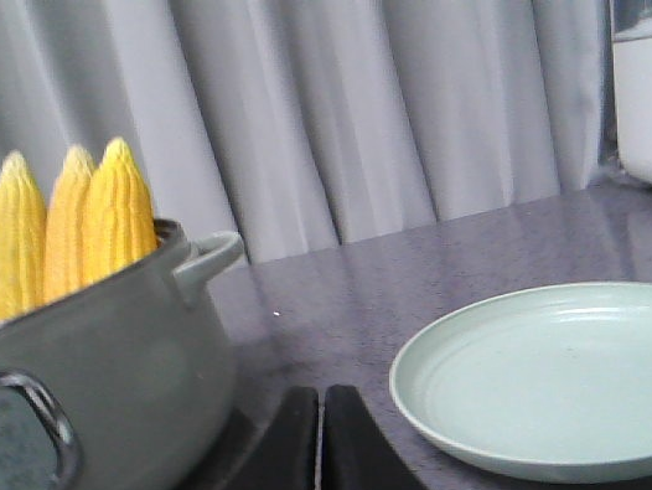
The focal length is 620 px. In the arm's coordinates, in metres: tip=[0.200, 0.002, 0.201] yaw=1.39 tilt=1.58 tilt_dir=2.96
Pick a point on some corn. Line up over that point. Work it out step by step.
Corn: at (17, 211)
Where the gripper would land: below the picture
Gap right in the picture ≈ -0.224 m
Gap up in the picture ≈ 0.346 m
Picture right, in the arm's axes = (cos(yaw), sin(yaw)) = (cos(1.39), sin(1.39)) = (0.180, 0.984)
Picture up, in the arm's axes = (-sin(yaw), cos(yaw)) = (-0.984, 0.180)
Move = gap right × picture right + gap up × picture up = -0.224 × (0.180, 0.984) + 0.346 × (-0.984, 0.180) = (-0.381, -0.158) m
New position = tip + move = (0.200, 0.002) + (-0.381, -0.158) = (-0.181, -0.156) m
Distance to move = √((-0.381)² + (-0.158)²) = 0.412 m
Already lined up (within 0.02 m)? 0.412 ≥ 0.02, so no
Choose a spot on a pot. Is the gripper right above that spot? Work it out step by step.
Pot: at (72, 409)
Where the gripper would land: below the picture
Gap right in the picture ≈ -0.140 m
Gap up in the picture ≈ 0.158 m
Picture right, in the arm's axes = (cos(yaw), sin(yaw)) = (cos(1.39), sin(1.39)) = (0.180, 0.984)
Picture up, in the arm's axes = (-sin(yaw), cos(yaw)) = (-0.984, 0.180)
Move = gap right × picture right + gap up × picture up = -0.140 × (0.180, 0.984) + 0.158 × (-0.984, 0.180) = (-0.181, -0.109) m
New position = tip + move = (0.200, 0.002) + (-0.181, -0.109) = (0.019, -0.107) m
Distance to move = √((-0.181)² + (-0.109)²) = 0.211 m
Lined up (within 0.02 m)? 0.211 ≥ 0.02, so no
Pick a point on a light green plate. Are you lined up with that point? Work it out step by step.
Light green plate: at (579, 383)
Where the gripper would land: below the picture
Gap right in the picture ≈ 0.114 m
Gap up in the picture ≈ 0.204 m
Picture right, in the arm's axes = (cos(yaw), sin(yaw)) = (cos(1.39), sin(1.39)) = (0.180, 0.984)
Picture up, in the arm's axes = (-sin(yaw), cos(yaw)) = (-0.984, 0.180)
Move = gap right × picture right + gap up × picture up = 0.114 × (0.180, 0.984) + 0.204 × (-0.984, 0.180) = (-0.180, 0.149) m
New position = tip + move = (0.200, 0.002) + (-0.180, 0.149) = (0.020, 0.151) m
Distance to move = √((-0.180)² + 0.149²) = 0.234 m
Lined up (within 0.02 m)? 0.234 ≥ 0.02, so no
